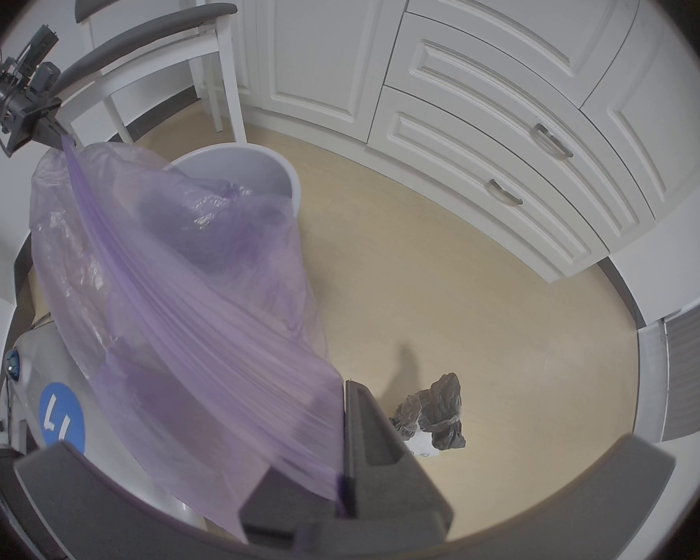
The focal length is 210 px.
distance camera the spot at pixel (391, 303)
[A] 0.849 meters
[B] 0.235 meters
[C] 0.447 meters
[C] 0.447 meters
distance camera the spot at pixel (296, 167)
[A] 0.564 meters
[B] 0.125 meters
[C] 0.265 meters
[A] 0.564 meters
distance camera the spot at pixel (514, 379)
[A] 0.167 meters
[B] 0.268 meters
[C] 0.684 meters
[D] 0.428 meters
[D] 0.428 meters
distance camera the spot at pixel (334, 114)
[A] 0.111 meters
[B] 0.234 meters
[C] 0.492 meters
[C] 0.492 meters
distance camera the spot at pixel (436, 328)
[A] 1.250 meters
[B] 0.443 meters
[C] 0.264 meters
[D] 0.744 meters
[B] 0.443 meters
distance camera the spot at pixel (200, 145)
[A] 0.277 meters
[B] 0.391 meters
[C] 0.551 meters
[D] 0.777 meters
[C] 0.551 meters
